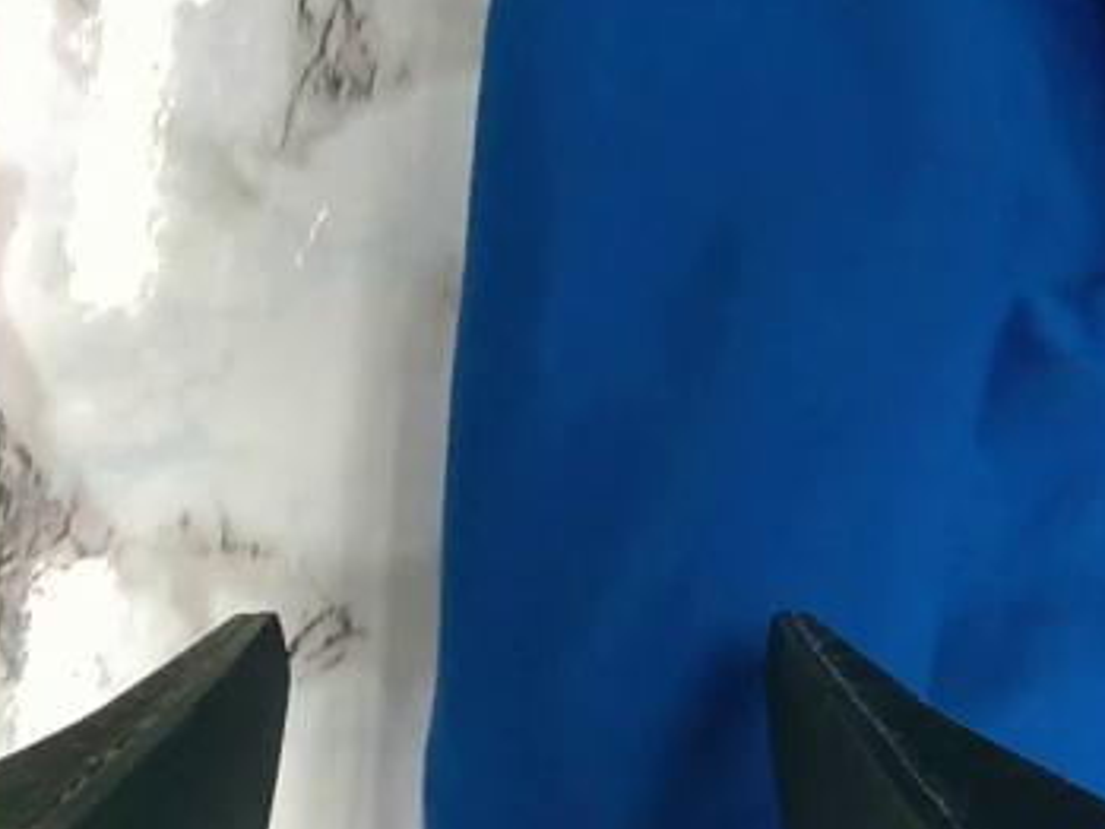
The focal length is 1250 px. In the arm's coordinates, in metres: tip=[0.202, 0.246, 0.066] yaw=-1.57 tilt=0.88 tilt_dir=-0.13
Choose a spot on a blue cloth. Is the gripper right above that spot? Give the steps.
Blue cloth: pixel (1024, 261)
Spot straight below the gripper: (507, 629)
Error right in the image: about 0.088 m
Error up in the image: about 0.055 m
Image right, in the arm's axes = (cos(yaw), sin(yaw)) = (cos(-1.57), sin(-1.57)) = (0.001, -1.000)
Image up, in the arm's axes = (-sin(yaw), cos(yaw)) = (1.000, 0.001)
Move = error right * image right + error up * image up = 0.088 * (0.001, -1.000) + 0.055 * (1.000, 0.001) = (0.055, -0.088) m
New position = tip + move = (0.202, 0.246) + (0.055, -0.088) = (0.257, 0.158) m
Length of the move = sqrt(0.055^2 + (-0.088)^2) = 0.104 m
Lined up (within 0.02 m)? 0.104 >= 0.02, so no
